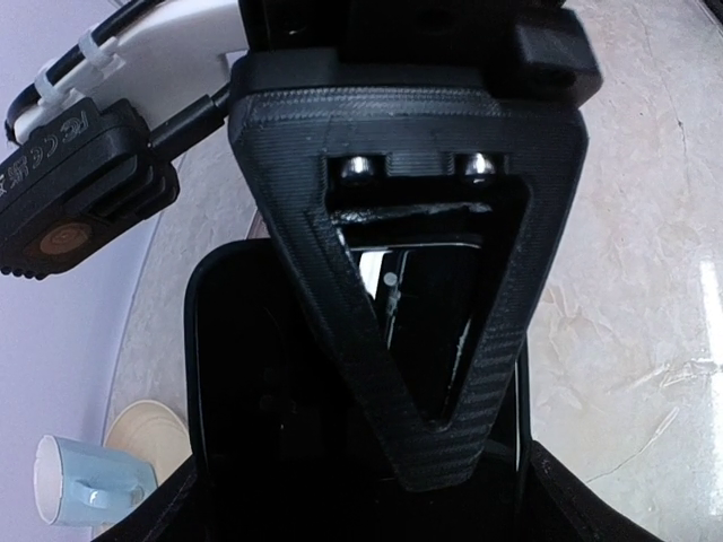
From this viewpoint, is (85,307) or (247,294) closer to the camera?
(247,294)

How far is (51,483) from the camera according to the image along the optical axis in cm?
25.1

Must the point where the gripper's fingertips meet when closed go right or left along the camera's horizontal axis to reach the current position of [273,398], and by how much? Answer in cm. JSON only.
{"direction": "left", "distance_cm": 2.0}

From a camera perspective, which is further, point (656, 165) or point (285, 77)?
point (656, 165)

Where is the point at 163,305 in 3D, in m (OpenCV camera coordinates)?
(-0.235, 0.040, 0.429)

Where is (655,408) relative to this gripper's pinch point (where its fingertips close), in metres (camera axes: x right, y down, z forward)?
(0.165, 0.027, 0.081)

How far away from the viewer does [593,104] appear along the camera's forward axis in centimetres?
26.8

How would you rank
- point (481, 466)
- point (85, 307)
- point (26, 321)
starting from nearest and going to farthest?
1. point (481, 466)
2. point (26, 321)
3. point (85, 307)

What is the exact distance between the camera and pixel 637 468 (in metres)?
0.17

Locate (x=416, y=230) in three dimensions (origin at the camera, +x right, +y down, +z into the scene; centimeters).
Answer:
(1.0, -0.8, 7.7)

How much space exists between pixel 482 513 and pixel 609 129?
29.0cm

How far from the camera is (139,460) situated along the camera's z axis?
12.66 inches

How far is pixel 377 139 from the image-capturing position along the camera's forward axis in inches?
2.50

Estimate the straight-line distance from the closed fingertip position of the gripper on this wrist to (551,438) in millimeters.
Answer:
158

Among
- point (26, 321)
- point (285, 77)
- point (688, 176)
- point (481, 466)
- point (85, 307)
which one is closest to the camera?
point (285, 77)

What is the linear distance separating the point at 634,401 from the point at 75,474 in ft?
1.32

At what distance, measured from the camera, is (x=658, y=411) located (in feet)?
0.57

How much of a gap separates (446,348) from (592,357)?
18.1cm

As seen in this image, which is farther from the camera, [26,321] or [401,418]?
[26,321]

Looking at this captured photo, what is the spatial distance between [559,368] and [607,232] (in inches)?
3.77

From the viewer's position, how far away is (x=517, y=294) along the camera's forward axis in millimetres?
71

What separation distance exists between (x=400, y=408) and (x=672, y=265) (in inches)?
9.02

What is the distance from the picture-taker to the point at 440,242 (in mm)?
78

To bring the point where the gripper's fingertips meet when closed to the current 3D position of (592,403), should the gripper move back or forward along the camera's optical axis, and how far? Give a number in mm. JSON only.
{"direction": "forward", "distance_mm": 101}

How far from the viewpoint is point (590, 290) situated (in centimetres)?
22.2

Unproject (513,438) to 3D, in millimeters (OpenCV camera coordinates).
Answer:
(35, 39, 83)

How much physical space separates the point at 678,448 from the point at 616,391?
2.13 inches
